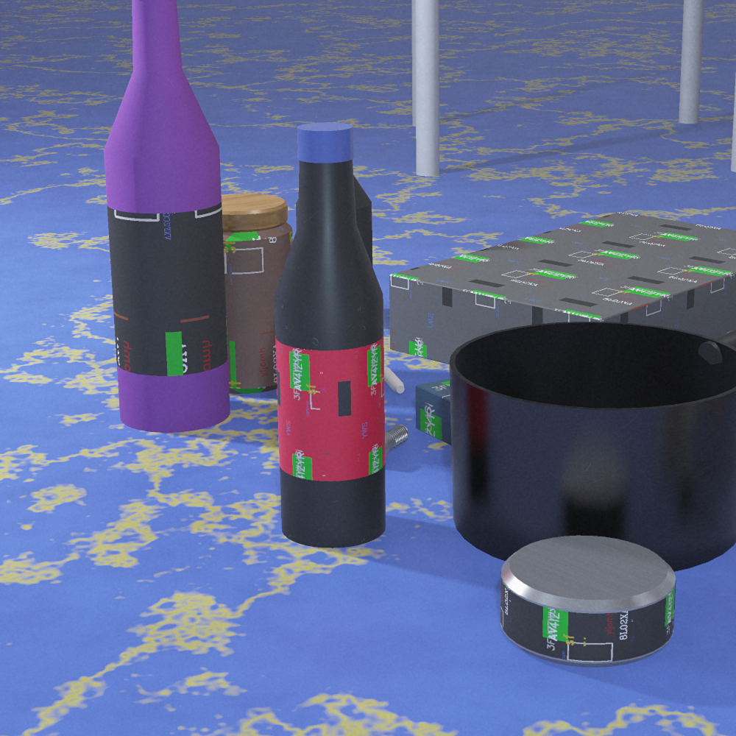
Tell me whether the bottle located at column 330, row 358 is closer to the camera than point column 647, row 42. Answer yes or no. yes
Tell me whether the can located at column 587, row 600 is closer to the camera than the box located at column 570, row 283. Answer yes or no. yes
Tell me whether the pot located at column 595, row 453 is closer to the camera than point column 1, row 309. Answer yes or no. yes
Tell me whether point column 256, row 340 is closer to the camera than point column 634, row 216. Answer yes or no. yes
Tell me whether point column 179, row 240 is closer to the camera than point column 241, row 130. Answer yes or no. yes
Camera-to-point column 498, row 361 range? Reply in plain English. About 998 mm.
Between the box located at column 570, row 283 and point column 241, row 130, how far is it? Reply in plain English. Roughly 1186 mm.
